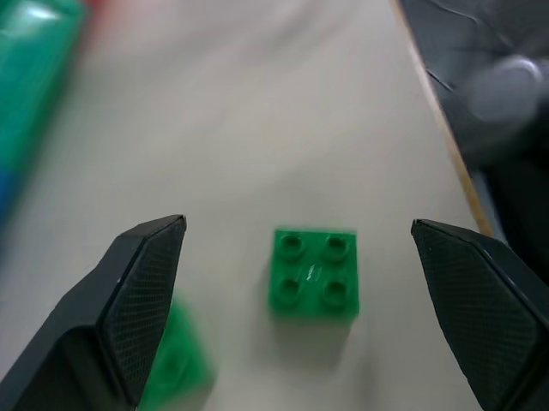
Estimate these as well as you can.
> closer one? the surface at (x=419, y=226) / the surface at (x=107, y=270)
The surface at (x=107, y=270).
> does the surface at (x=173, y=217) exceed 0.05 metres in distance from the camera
Yes.
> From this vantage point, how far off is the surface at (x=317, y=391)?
0.114 metres.
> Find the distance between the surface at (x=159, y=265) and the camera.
0.079 metres.
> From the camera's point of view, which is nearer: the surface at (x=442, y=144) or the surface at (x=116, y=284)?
The surface at (x=116, y=284).
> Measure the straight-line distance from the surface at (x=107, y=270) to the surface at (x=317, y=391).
0.085 metres.
